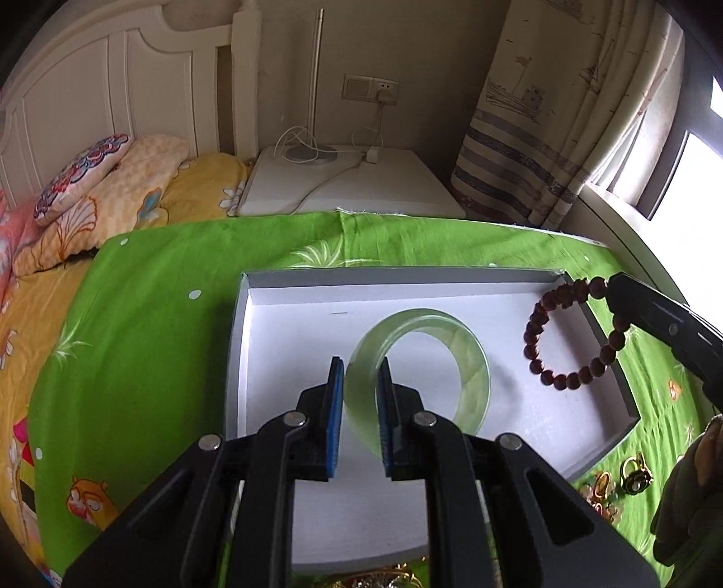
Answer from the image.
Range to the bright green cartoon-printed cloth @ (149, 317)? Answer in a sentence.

It's roughly 16.8 cm from the lens.

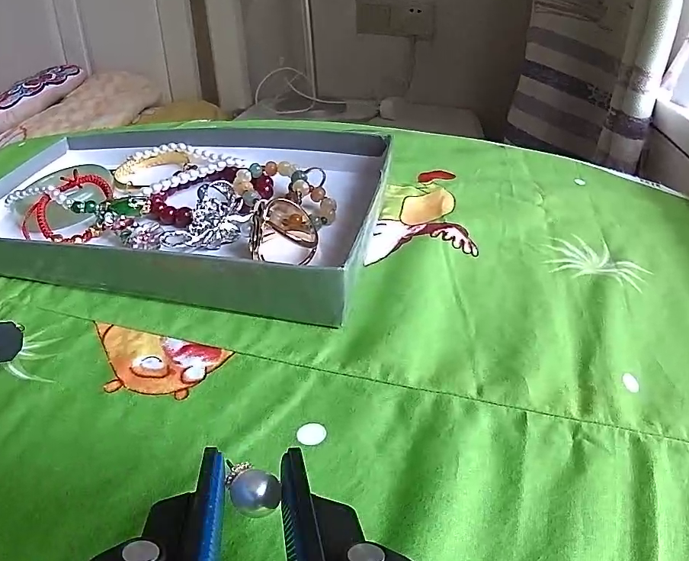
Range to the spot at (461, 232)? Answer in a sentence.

It's roughly 27.2 cm from the lens.

